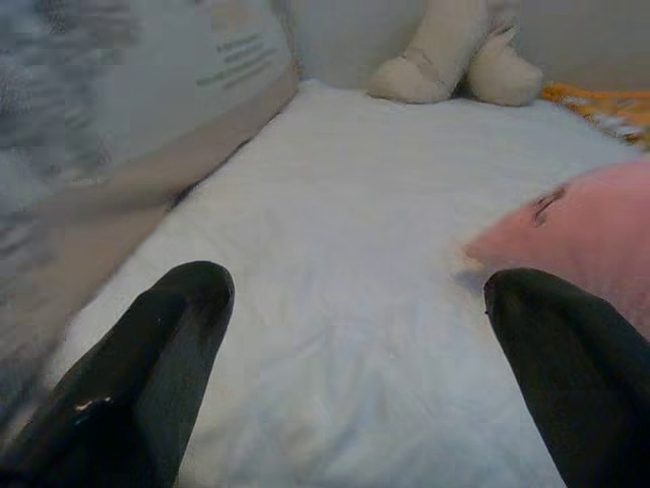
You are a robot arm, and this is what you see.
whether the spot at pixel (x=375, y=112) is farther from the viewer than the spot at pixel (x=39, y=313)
Yep.

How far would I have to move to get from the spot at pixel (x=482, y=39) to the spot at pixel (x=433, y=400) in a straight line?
111.0 cm.

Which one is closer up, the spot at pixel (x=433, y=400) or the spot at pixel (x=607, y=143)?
The spot at pixel (x=433, y=400).

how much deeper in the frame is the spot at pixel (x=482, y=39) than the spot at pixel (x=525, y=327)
105.0 cm.

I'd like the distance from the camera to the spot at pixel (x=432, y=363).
35.4 cm.

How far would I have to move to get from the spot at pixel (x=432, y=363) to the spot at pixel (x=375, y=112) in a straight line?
78.9 cm.

